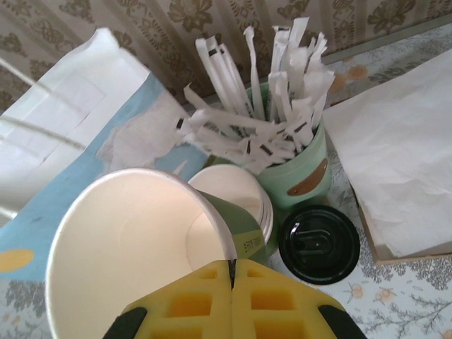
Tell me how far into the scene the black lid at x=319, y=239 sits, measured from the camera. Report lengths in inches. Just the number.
13.3

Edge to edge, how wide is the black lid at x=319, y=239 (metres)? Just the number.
0.091

